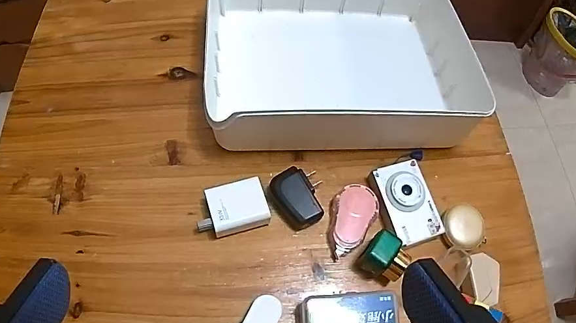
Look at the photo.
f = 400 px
> What's the 3D distance the blue floss box seen at (355, 322) to the black plug adapter seen at (290, 187) in cm?
about 14.2 cm
> real length of the black plug adapter seen at (290, 187) in cm?
about 5.9 cm
> Out of the white box seen at (319, 55) and the blue floss box seen at (355, 322), which one is the farther away?
the white box
> Please work out how wide the black plug adapter seen at (290, 187) is. Use cm.
about 4.0 cm
